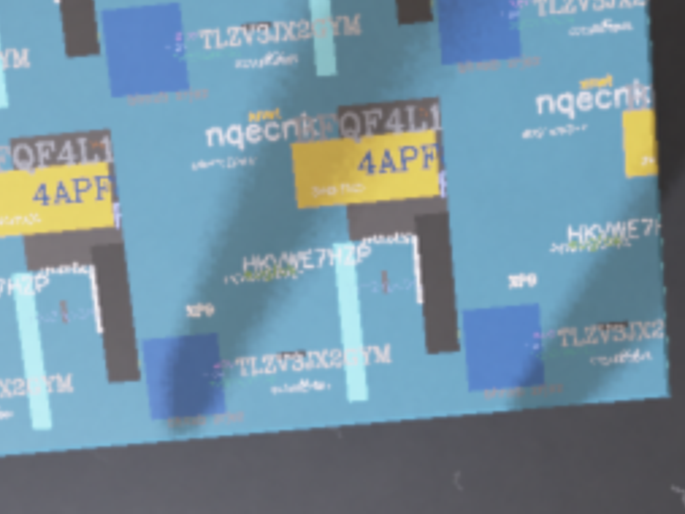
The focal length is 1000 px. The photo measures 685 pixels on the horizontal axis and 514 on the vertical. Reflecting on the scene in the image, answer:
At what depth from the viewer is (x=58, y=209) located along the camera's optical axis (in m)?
0.155

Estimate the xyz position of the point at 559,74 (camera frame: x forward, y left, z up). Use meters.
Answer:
(0.152, -0.033, 0.028)

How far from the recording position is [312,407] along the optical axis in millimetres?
157

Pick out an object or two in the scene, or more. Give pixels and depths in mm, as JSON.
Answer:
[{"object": "box", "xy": [74, 179], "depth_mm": 155}]

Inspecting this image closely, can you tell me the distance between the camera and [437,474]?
0.763 feet

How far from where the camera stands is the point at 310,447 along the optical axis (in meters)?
0.233

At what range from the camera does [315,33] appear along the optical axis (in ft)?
0.500

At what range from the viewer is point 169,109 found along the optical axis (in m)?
0.154

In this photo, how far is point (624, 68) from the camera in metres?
0.151

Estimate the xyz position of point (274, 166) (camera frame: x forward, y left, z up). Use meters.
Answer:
(0.154, 0.010, 0.014)

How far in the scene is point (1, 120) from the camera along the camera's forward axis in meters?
0.155
